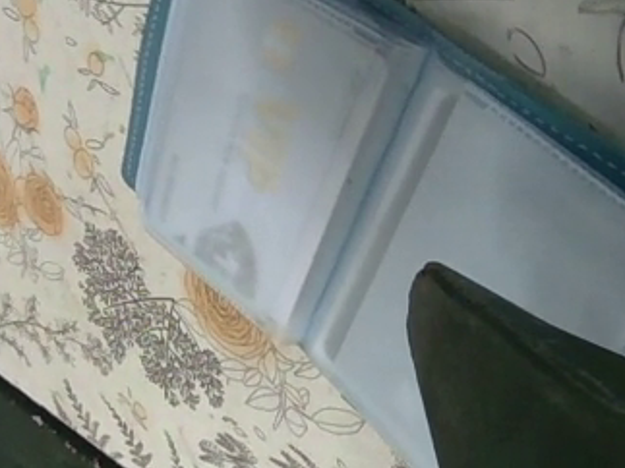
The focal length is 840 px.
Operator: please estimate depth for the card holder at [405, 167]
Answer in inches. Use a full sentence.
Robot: The camera sees the card holder at [405, 167] at a depth of 7.4 in.
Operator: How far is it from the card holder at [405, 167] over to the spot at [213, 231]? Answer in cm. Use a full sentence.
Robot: Going straight from the card holder at [405, 167] to the spot at [213, 231] covers 6.6 cm.
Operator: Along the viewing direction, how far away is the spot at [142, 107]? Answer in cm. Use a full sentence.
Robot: From the viewpoint of this photo, the spot at [142, 107] is 24.8 cm away.
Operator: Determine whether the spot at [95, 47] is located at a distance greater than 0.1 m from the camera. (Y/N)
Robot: Y
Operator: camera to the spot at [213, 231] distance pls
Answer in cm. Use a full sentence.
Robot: The depth of the spot at [213, 231] is 23.2 cm.
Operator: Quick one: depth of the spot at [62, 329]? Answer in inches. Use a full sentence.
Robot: In this image, the depth of the spot at [62, 329] is roughly 13.9 in.
